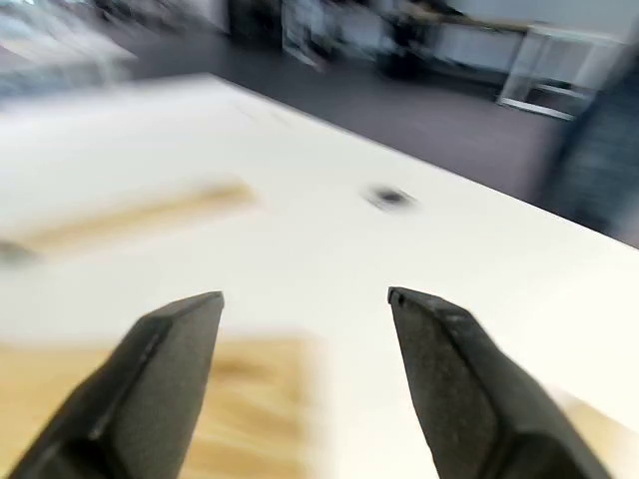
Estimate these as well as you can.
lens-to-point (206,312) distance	8.9 centimetres
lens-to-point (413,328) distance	8.4 centimetres
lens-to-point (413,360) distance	8.5 centimetres
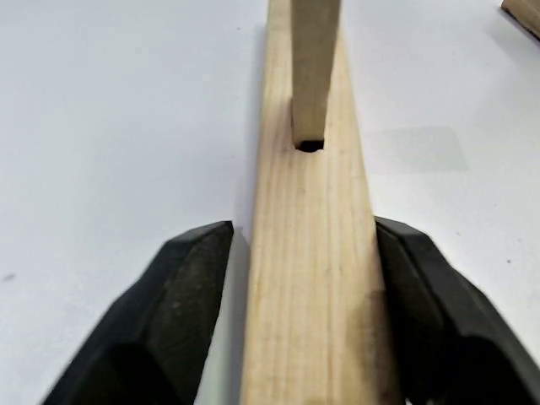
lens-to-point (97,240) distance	11.3 centimetres
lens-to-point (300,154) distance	9.5 centimetres
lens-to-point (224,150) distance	13.3 centimetres
